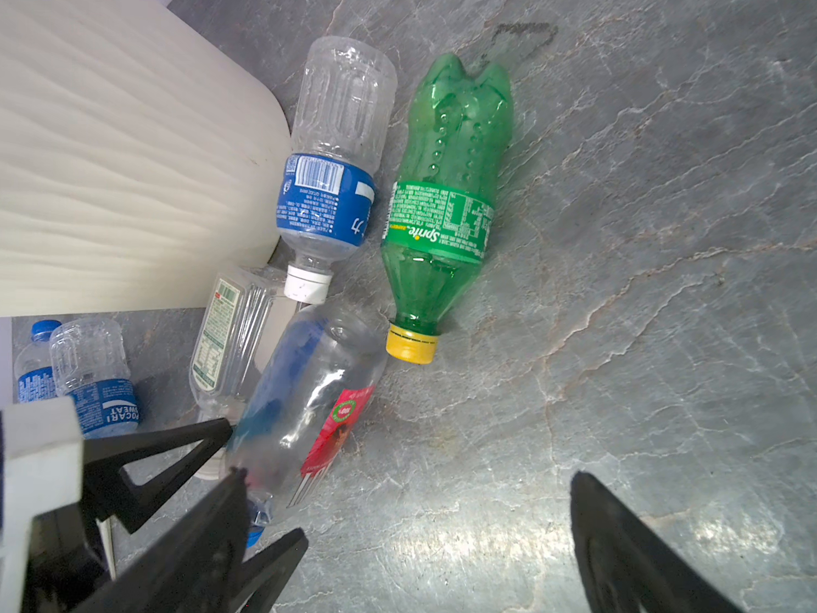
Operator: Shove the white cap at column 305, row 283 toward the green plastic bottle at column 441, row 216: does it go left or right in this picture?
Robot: right
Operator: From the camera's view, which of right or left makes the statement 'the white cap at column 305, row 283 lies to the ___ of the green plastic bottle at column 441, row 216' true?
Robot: left
